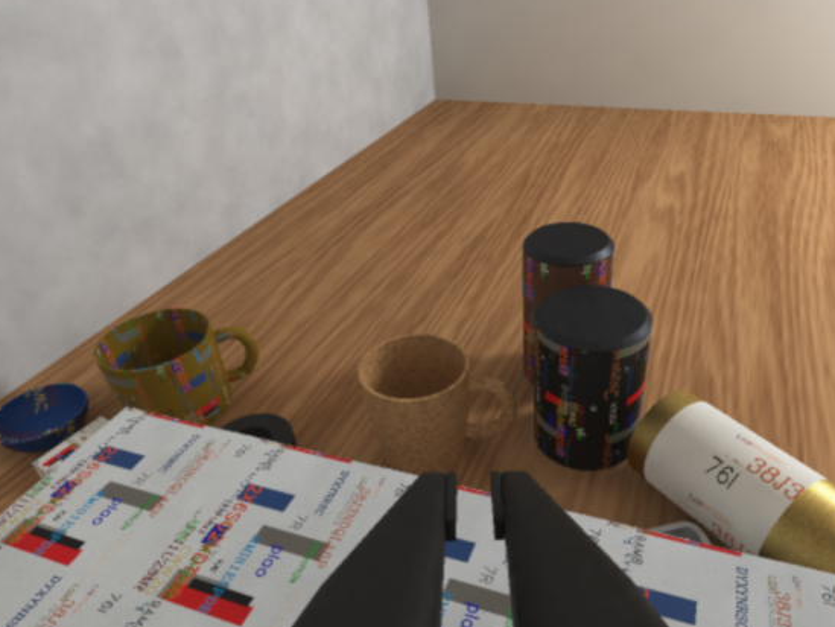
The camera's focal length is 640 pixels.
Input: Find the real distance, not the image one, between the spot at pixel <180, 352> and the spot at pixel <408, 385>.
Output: 8.3 inches
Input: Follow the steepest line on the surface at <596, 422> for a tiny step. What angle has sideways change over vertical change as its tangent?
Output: 0°
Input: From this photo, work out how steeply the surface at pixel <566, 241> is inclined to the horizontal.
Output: 0°
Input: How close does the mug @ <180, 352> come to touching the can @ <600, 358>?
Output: 9.1 inches
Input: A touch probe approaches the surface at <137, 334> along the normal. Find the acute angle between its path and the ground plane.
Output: 1°
